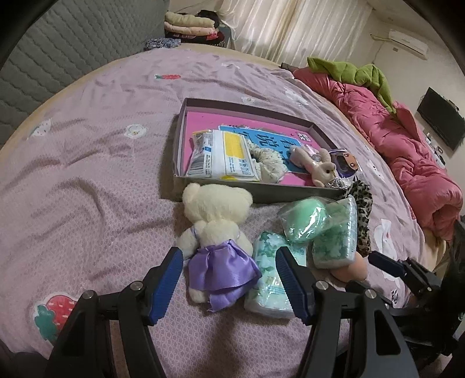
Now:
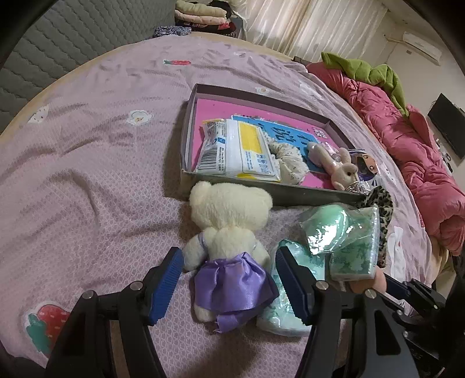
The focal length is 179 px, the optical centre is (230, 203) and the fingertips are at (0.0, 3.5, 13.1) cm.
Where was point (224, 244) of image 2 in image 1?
[213, 233]
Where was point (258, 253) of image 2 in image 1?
[241, 241]
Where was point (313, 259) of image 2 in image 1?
[291, 246]
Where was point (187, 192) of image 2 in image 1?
[180, 192]
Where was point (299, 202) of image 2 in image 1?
[281, 199]
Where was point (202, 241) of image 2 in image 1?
[194, 232]
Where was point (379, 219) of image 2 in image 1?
[356, 209]
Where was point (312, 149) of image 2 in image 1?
[293, 152]
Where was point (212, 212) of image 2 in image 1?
[202, 208]
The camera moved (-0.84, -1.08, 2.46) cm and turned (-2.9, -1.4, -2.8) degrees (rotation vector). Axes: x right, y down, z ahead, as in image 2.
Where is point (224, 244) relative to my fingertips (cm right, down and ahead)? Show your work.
Match in image 1: (213, 233)
Lens distortion: small
Corrected for the turn = (213, 233) rotated by (2.9, 1.4, 2.8) degrees = (216, 223)
Disparity in y = 223 − 244 = -21 px
Pixels from centre = 223 − 203 = 20 px
Depth = (focal length × move down − pixels from centre × move ahead) / disparity = (179 × (-1.08) − 20 × 2.46) / (-21) = (-193.32 − 49.2) / (-21) = -242.52 / (-21) = 11.5 cm
Right of the camera = (x − centre x) × depth / focal length = (224 − 230) × 11.5 / 179 = -0.4 cm
Down from the camera = (y − centre y) × depth / focal length = (244 − 203) × 11.5 / 179 = 2.6 cm
From the fingertips = (right, down, depth) − fingertips = (-0.4, 2.6, 11.5) − (0.0, 3.5, 13.1) = (-0.4, -0.9, -1.6) cm
Would closing now pinch that exact spot? maybe
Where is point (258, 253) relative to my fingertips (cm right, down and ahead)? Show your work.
Match in image 1: (241, 241)
Lens distortion: small
Corrected for the turn = (241, 241) rotated by (2.9, 1.4, 2.8) degrees = (244, 232)
Disparity in y = 232 − 253 = -21 px
Pixels from centre = 232 − 203 = 29 px
Depth = (focal length × move down − pixels from centre × move ahead) / disparity = (179 × (-1.08) − 29 × 2.46) / (-21) = (-193.32 − 71.34) / (-21) = -264.66 / (-21) = 12.6 cm
Right of the camera = (x − centre x) × depth / focal length = (258 − 230) × 12.6 / 179 = 2.0 cm
Down from the camera = (y − centre y) × depth / focal length = (253 − 203) × 12.6 / 179 = 3.5 cm
From the fingertips = (right, down, depth) − fingertips = (2.0, 3.5, 12.6) − (0.0, 3.5, 13.1) = (2.0, 0.0, -0.5) cm
Would closing now pinch that exact spot? maybe
